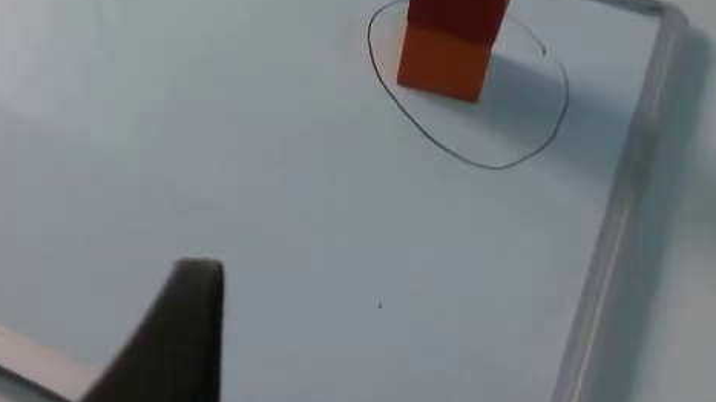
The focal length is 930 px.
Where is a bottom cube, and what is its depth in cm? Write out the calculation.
Position in the image: (443, 65)
Edge pixels: (403, 53), (484, 74)
Apparent size = sqrt((484 - 403)^2 + (74 - 53)^2) = 84 px
Actual size: about 4.7 cm
Depth = focal length * actual size / apparent size = 930 * 4.7 / 84 = 52.0 cm
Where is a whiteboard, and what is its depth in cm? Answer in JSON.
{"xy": [69, 69], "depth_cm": 57.1}
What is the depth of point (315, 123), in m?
0.537
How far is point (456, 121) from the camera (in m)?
0.539
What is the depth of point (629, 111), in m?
0.546
